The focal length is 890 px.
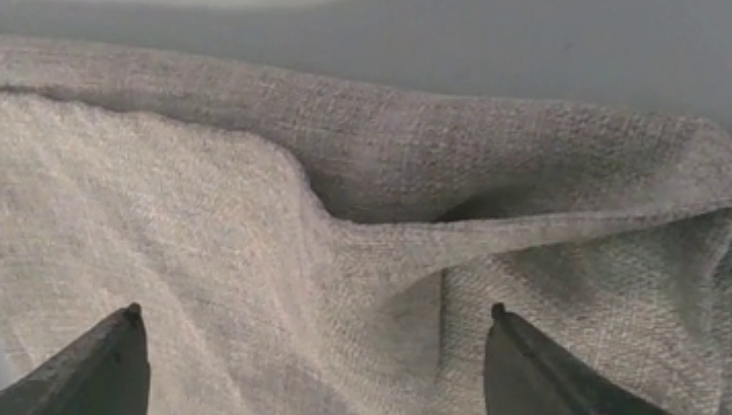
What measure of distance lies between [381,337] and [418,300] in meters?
0.012

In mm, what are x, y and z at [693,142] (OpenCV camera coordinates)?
(51, -10, 142)

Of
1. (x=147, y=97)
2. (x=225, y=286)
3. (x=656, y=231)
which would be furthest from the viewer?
(x=225, y=286)

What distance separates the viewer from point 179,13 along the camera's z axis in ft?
0.664

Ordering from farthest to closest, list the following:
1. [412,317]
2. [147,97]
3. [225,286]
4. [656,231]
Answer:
1. [225,286]
2. [147,97]
3. [412,317]
4. [656,231]

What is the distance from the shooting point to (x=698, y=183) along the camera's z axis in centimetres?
14.1

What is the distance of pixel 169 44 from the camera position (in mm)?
209

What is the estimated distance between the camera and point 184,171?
205mm

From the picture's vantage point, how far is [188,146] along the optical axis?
0.197m

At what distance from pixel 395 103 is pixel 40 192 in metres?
0.130

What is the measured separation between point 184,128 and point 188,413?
0.343 ft

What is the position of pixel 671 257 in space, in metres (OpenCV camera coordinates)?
(0.051, 0.008, 0.150)

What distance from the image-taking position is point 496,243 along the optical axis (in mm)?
152

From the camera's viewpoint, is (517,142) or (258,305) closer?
(517,142)

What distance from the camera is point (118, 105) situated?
212 millimetres

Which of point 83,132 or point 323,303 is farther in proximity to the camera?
point 83,132

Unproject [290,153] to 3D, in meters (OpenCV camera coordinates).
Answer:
(-0.016, -0.011, 0.183)

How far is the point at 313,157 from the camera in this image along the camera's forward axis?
0.597 ft

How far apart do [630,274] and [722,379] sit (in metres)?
0.023

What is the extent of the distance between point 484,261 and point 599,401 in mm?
74

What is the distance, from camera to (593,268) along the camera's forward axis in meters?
0.160

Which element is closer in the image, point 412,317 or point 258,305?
point 412,317
